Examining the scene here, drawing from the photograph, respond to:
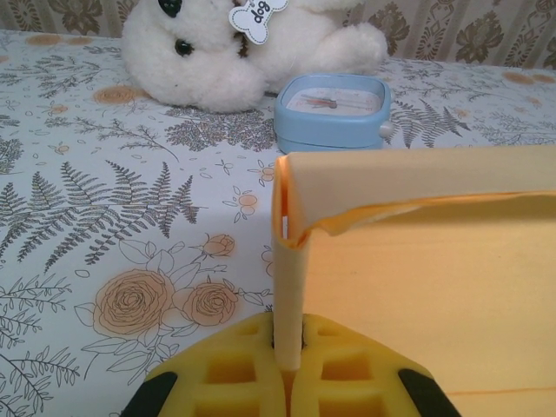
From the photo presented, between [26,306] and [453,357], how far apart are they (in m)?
0.201

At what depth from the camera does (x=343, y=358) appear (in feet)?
0.229

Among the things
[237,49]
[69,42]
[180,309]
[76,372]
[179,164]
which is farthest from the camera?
[69,42]

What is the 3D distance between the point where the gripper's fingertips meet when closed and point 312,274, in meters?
0.020

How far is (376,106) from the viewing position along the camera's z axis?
0.275 meters

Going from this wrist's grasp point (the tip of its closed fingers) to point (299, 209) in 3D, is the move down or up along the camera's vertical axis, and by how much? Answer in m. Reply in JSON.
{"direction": "up", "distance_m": 0.034}

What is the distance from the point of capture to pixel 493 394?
0.131m

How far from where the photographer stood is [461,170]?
0.070 m

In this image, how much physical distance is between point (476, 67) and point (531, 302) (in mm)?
462

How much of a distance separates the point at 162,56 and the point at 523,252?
0.928 ft

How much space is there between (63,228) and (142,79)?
0.154 metres

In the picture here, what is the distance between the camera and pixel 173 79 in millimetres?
288

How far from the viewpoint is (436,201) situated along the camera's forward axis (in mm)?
58

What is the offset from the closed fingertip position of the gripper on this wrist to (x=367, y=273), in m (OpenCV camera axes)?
(0.026, -0.014, 0.014)

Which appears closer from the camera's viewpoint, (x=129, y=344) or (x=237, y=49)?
(x=129, y=344)

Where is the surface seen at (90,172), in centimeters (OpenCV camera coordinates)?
(-14.1, -2.7, 24.9)

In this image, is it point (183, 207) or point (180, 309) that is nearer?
point (180, 309)

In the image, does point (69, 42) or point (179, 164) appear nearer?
point (179, 164)

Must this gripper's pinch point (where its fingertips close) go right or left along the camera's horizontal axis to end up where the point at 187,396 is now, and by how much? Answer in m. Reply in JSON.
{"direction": "left", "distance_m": 0.017}

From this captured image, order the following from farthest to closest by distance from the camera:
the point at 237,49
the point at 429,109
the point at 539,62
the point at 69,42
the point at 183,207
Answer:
1. the point at 539,62
2. the point at 69,42
3. the point at 429,109
4. the point at 237,49
5. the point at 183,207

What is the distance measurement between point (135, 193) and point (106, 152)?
0.059 meters

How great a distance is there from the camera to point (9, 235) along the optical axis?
20.3 cm

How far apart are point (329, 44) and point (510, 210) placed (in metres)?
0.261

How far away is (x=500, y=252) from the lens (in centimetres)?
10.9

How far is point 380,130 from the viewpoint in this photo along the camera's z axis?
24.9 cm

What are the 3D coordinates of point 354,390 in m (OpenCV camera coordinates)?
(0.013, 0.031, 0.057)

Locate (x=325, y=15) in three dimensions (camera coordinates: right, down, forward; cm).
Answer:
(4.0, -17.6, 30.4)
